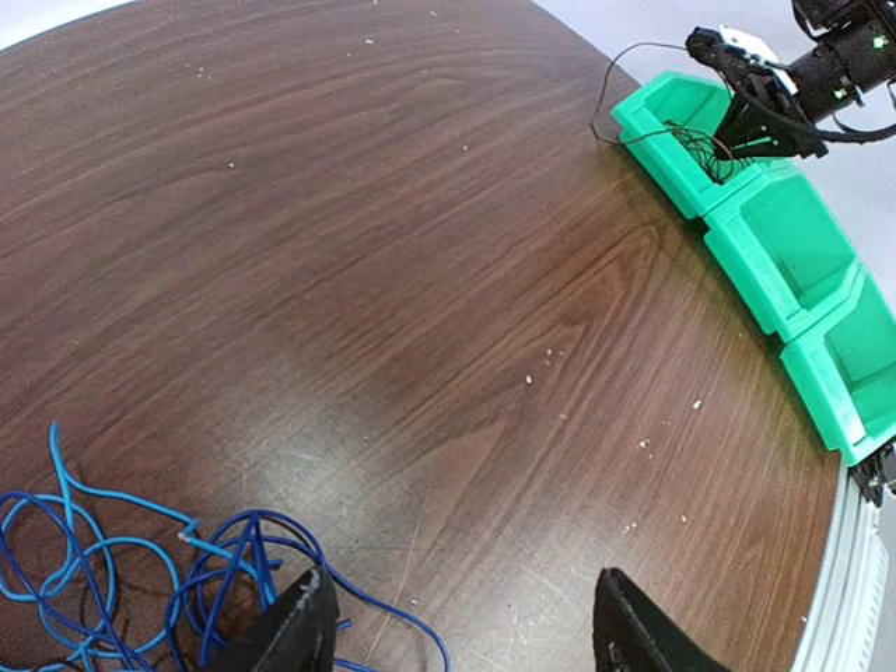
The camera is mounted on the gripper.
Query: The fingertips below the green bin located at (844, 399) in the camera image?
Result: Yes.
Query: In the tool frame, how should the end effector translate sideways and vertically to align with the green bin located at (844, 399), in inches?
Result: The gripper should go 11.8 in right and 2.6 in down.
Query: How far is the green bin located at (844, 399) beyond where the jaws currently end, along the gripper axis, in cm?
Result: Estimated 18.4 cm.
